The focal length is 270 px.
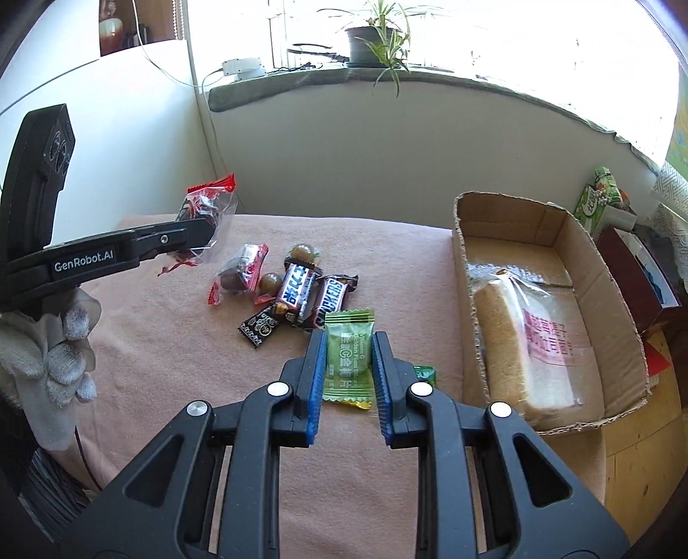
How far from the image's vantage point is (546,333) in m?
0.15

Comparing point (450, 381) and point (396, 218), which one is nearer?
point (450, 381)

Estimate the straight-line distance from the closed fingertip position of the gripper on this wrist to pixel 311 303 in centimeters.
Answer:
11.6

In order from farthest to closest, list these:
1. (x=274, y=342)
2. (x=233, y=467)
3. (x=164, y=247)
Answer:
(x=274, y=342), (x=164, y=247), (x=233, y=467)

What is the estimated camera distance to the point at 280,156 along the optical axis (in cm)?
69.2

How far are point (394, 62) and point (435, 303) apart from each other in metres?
0.43

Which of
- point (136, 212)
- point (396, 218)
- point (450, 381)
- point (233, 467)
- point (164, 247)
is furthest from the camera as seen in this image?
point (396, 218)

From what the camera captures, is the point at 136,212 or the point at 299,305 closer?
the point at 299,305

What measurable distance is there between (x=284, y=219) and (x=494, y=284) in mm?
286

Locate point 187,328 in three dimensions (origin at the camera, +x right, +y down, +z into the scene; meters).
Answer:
(-0.164, 0.060, 0.235)

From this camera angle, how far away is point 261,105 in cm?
58.8

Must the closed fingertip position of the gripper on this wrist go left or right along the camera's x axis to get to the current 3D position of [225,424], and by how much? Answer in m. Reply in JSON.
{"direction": "left", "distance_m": 0.037}

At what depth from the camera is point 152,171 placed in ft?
1.68

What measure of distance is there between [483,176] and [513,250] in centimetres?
43.6

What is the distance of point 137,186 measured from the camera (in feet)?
1.56

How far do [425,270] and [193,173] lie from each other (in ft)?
2.44

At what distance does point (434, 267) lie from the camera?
0.28m

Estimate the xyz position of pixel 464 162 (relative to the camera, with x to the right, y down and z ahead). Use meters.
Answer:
(0.309, -0.285, 0.605)

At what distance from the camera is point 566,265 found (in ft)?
0.82

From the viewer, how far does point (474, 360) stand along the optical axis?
0.15 meters

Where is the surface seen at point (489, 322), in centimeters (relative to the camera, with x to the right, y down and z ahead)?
(10.3, 3.7, 16.8)

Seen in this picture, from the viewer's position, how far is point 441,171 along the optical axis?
638mm

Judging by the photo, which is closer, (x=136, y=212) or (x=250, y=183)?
(x=136, y=212)

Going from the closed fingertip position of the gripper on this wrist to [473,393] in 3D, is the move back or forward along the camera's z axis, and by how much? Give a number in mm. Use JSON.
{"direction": "forward", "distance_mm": 19}

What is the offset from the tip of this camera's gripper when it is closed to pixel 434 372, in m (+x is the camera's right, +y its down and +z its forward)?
(0.070, 0.045, 0.063)

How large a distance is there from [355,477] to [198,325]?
0.673 feet

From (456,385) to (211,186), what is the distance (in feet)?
0.80
